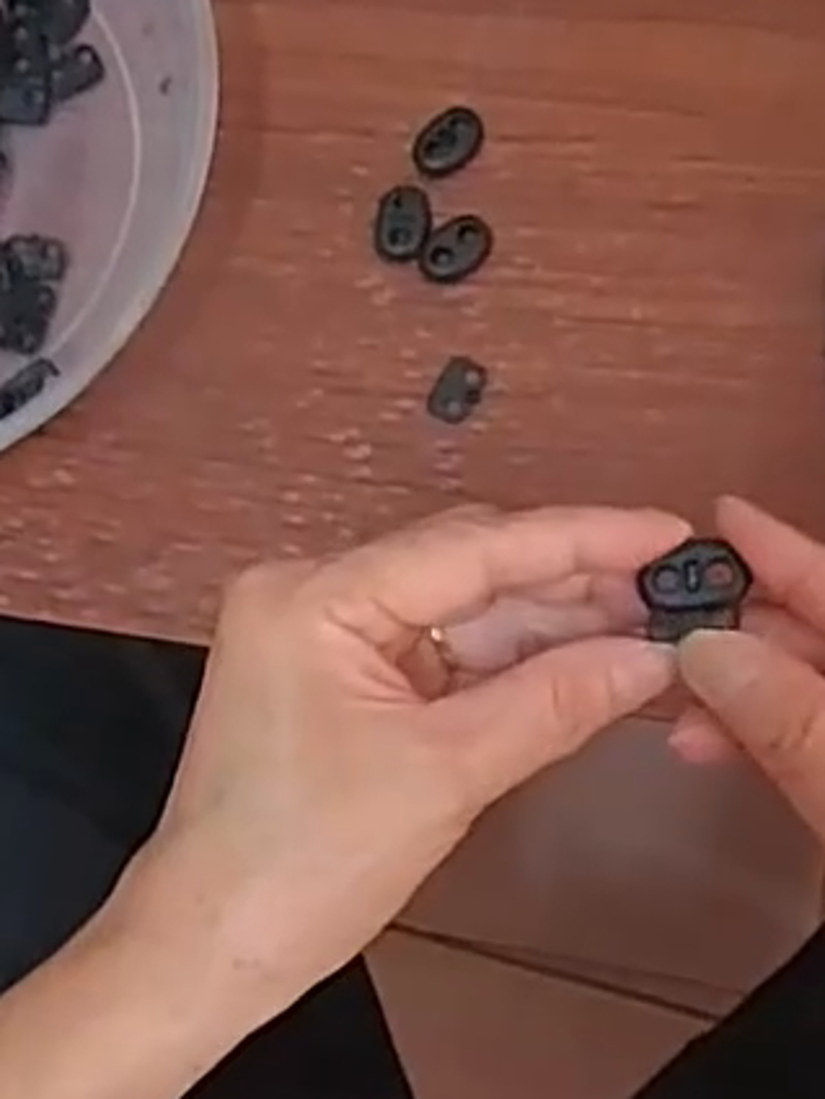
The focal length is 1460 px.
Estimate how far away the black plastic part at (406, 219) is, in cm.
42.2
